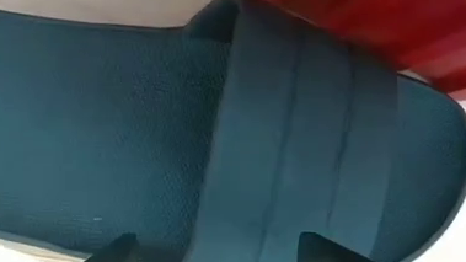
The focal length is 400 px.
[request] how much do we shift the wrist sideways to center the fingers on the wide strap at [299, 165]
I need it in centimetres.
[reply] right 2.5 cm
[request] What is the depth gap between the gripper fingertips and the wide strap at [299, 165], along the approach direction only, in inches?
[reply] 0.8 in
